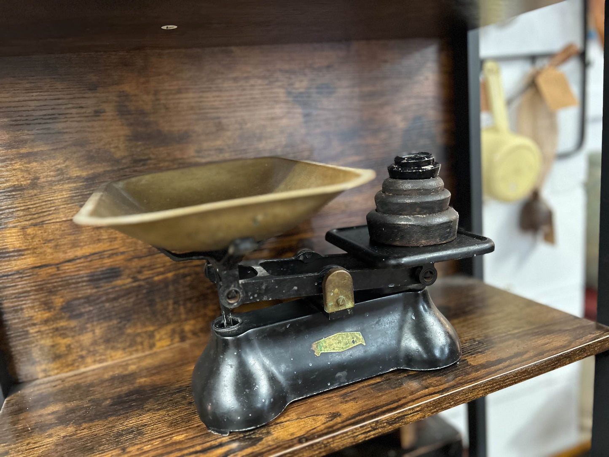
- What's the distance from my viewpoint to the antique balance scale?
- The antique balance scale sits about 70.9 centimeters away.
